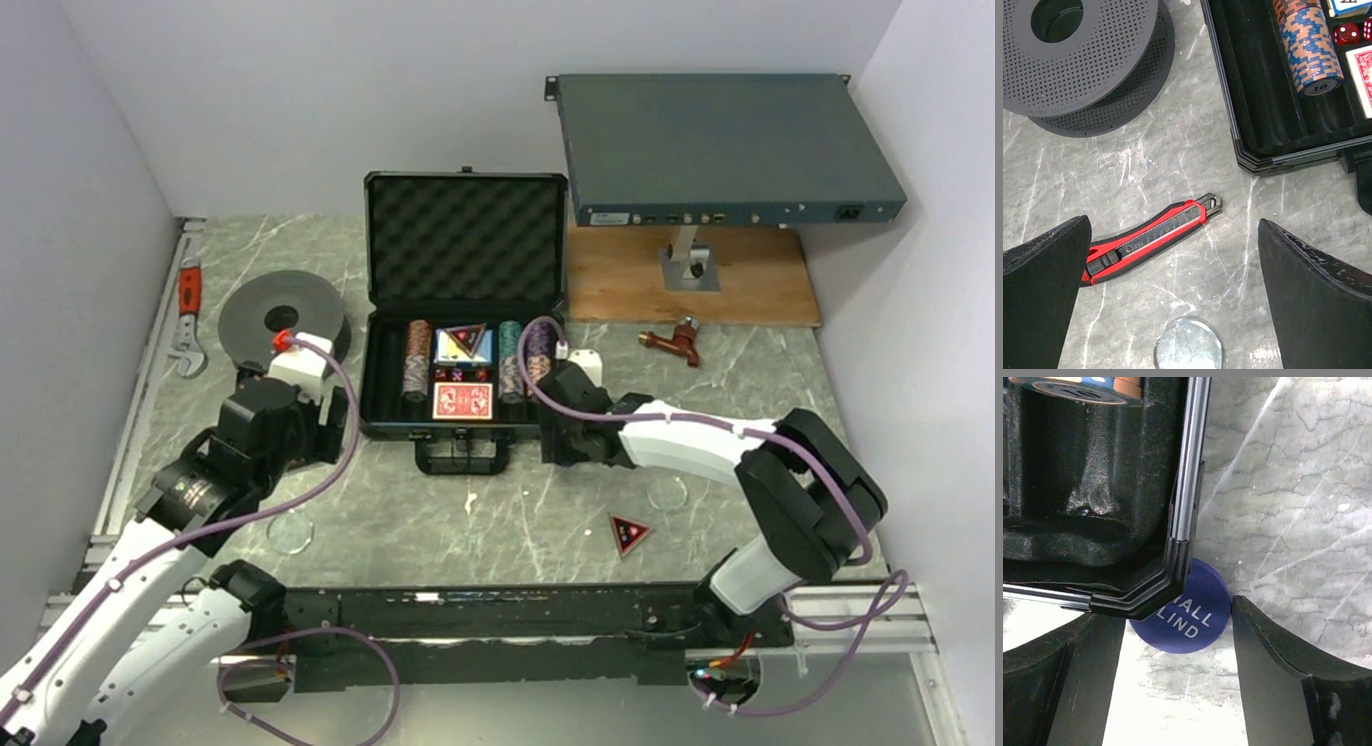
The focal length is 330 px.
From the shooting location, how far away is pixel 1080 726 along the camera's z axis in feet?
0.30

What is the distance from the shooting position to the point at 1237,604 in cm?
13.1

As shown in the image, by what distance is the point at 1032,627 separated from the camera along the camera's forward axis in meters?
0.16

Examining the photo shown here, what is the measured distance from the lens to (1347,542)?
14.1 cm

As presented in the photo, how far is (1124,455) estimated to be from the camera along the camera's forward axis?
0.12 metres

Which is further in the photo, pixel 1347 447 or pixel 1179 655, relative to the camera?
pixel 1179 655

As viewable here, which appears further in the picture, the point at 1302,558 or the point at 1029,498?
the point at 1302,558

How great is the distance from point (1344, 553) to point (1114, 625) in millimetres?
101

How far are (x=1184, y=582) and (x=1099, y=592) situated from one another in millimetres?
26

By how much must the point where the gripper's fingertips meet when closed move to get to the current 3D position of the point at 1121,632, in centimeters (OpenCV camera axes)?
(-2.3, 1.2, -1.0)

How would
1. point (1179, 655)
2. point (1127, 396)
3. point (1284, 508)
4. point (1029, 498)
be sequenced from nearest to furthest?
point (1127, 396) < point (1029, 498) < point (1284, 508) < point (1179, 655)

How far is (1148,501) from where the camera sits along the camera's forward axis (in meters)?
0.10

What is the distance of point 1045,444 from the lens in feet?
0.39

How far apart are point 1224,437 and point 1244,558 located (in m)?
0.05

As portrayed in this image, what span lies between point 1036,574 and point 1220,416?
8.9 cm

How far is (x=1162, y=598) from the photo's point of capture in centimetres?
9.9

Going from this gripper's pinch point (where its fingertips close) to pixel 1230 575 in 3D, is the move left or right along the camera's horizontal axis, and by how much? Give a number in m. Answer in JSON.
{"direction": "right", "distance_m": 0.024}

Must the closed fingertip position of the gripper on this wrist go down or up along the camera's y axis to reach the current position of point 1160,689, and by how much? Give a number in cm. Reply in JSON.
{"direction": "down", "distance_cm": 4.7}

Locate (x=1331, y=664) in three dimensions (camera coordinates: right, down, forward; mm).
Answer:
(32, 23, 74)

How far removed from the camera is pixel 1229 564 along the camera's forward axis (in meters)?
0.15

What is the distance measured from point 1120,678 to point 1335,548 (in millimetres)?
121

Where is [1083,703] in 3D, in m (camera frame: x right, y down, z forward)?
(-0.029, 0.039, 0.092)

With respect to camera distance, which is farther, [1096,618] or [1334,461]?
[1334,461]

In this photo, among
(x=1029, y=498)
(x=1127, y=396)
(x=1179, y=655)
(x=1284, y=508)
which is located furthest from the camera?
(x=1179, y=655)

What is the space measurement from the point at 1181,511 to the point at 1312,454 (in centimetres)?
7.2

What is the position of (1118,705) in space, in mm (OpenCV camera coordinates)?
(-36, 75, 175)

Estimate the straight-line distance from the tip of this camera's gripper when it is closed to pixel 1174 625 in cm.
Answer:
1.2
